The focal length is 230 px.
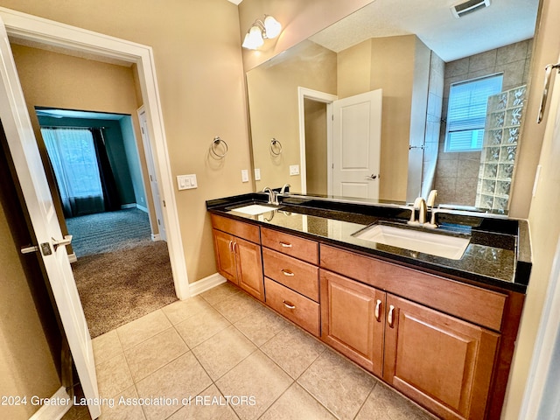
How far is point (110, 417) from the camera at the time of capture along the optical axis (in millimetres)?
1200

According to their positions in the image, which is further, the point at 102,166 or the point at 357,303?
the point at 102,166

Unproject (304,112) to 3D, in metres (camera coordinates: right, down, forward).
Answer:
(0.21, -0.87, 2.05)

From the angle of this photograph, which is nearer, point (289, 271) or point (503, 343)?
point (503, 343)

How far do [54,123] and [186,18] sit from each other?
5894mm

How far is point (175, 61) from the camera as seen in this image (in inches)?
75.7

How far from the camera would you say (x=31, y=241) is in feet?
4.16

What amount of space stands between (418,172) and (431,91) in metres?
0.46

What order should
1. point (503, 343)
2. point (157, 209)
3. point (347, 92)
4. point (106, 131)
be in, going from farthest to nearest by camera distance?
point (106, 131), point (157, 209), point (347, 92), point (503, 343)

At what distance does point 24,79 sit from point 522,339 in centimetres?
462

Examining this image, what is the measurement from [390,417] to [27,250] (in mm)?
1897

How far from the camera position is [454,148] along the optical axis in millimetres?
1259

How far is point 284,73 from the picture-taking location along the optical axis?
2105 millimetres

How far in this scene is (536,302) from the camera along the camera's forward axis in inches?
20.7

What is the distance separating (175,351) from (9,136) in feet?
4.94

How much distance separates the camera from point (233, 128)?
7.59 ft

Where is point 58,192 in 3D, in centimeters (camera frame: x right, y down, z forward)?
(-317, -26, 329)

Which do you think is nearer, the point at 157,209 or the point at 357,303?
the point at 357,303

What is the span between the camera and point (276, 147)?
2.35m

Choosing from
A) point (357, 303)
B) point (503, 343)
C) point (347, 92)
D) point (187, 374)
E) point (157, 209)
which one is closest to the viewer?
point (503, 343)

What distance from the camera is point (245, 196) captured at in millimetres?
2506

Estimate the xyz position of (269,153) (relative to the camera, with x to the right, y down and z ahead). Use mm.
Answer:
(-105, -588, 2400)

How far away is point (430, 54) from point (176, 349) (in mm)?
2449
